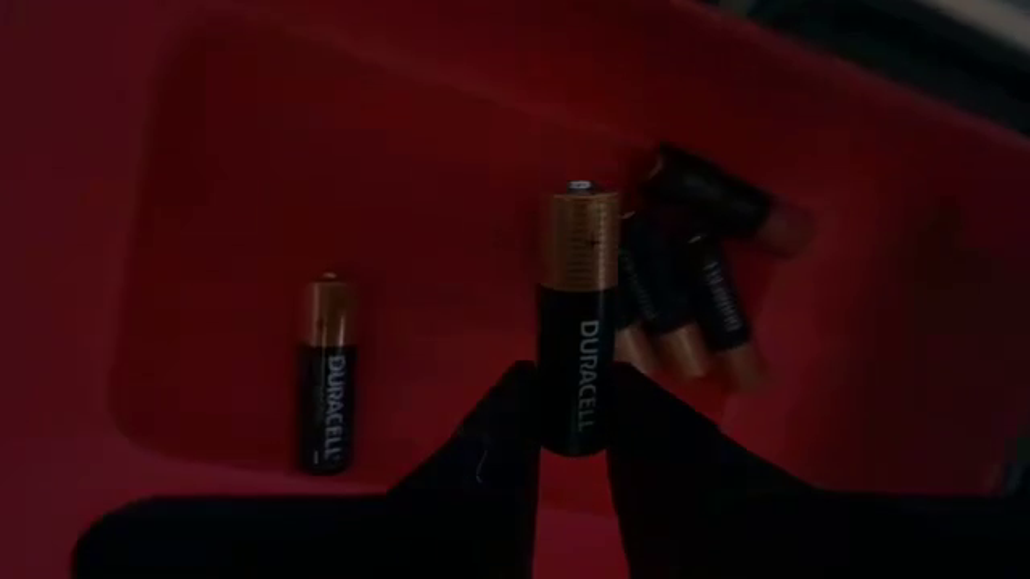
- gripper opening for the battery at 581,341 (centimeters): 1.4
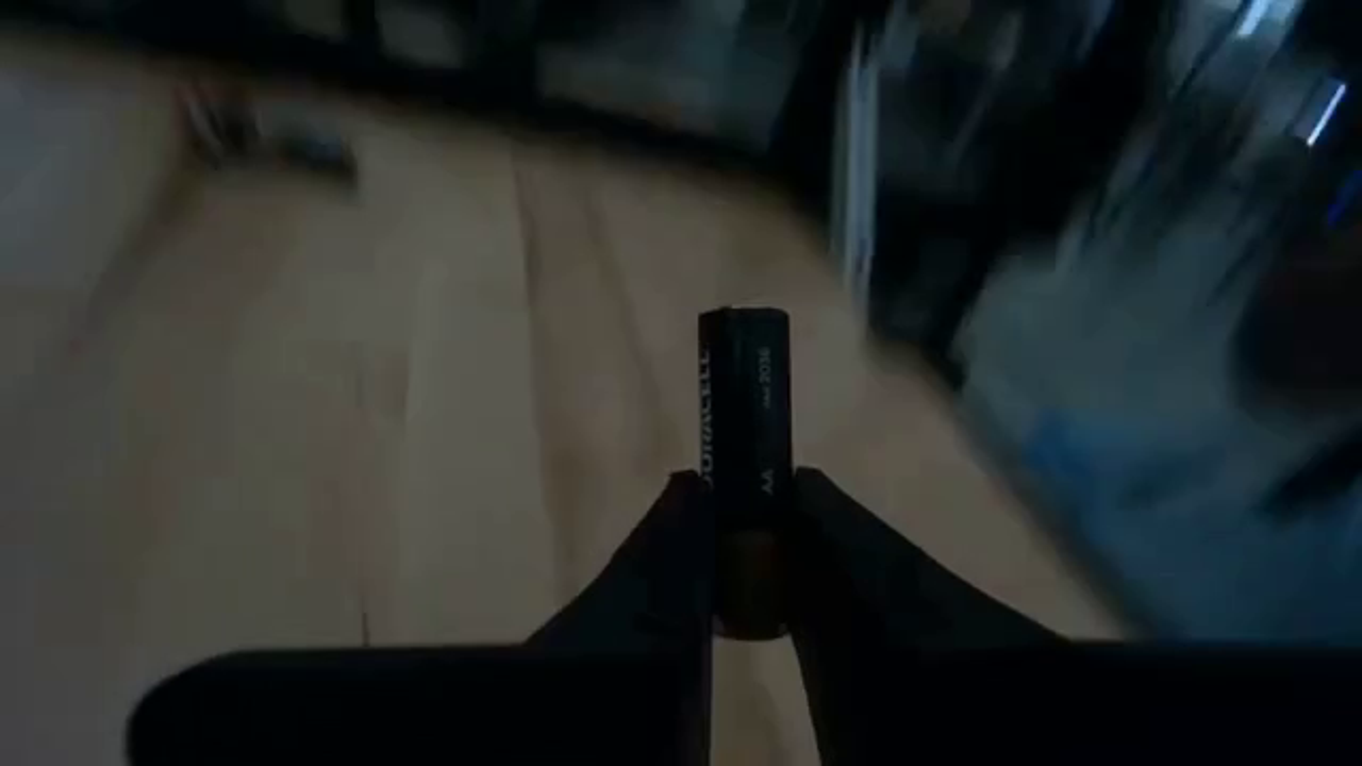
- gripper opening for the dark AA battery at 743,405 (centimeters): 1.4
